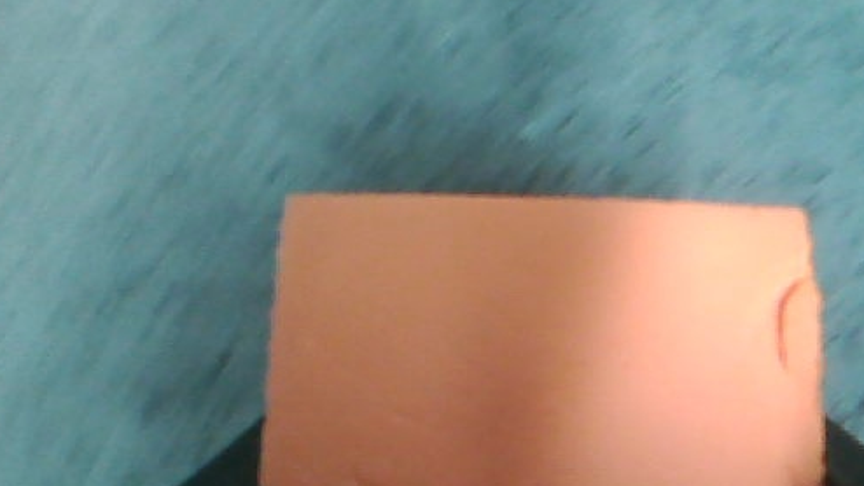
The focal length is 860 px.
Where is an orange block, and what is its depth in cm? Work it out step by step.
Location: (543, 465)
Edge pixels: (263, 458), (822, 458)
Span in pixels = 822 - 263 = 559 px
Physical span ~ 6.0 cm
Depth = focal length * physical span / span in pixels = 860 * 6.0 / 559 = 9.2 cm
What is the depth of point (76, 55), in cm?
17.2
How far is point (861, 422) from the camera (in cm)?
15.3
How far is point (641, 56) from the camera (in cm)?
16.4
